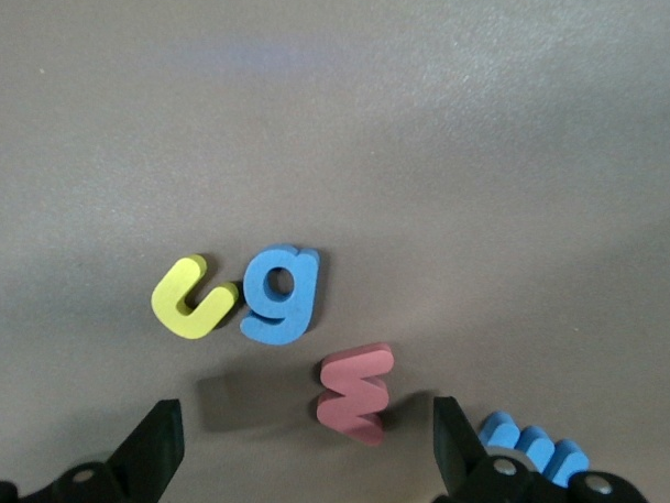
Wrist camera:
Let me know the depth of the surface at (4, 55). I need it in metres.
0.137
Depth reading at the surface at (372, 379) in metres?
0.150
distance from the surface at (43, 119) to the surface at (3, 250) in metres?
0.048
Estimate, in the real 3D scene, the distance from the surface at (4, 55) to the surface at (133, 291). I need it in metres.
0.086
